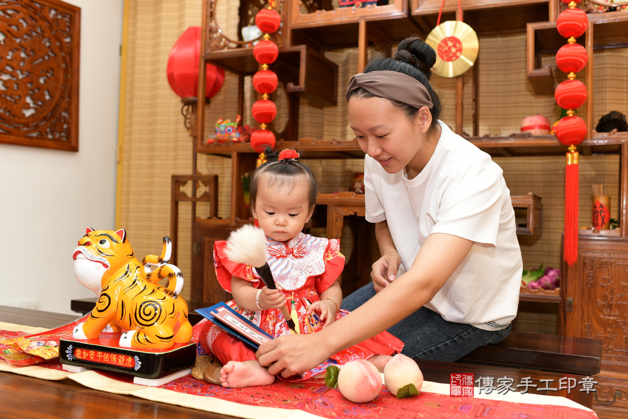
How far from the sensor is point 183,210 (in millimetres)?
3623

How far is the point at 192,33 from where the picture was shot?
3111 mm

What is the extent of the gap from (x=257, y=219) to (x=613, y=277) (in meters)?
1.75

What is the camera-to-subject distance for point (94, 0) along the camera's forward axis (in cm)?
351

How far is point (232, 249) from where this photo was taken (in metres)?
0.91

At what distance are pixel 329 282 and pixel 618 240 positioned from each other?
161 centimetres

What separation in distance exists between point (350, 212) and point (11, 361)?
172 centimetres

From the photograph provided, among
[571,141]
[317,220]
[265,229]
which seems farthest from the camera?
[317,220]

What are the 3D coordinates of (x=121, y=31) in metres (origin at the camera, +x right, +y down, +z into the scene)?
(-1.52, -1.41, 3.72)

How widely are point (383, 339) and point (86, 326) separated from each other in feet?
2.22

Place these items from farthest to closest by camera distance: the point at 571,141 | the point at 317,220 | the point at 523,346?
the point at 317,220 → the point at 571,141 → the point at 523,346

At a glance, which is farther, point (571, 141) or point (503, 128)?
point (503, 128)

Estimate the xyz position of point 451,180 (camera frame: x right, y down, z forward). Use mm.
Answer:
(369, -76, 1255)

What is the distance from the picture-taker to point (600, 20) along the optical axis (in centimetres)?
217

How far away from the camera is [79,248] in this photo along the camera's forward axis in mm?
1020

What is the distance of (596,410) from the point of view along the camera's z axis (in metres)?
1.99

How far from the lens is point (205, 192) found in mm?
3096

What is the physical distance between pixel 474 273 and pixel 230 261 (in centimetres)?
70

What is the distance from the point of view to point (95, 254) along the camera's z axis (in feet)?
3.34

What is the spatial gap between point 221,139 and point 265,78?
483 mm

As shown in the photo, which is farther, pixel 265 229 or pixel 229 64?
pixel 229 64

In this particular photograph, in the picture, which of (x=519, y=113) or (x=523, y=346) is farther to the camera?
(x=519, y=113)

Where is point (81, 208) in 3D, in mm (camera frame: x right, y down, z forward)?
(-1730, -4, 3492)
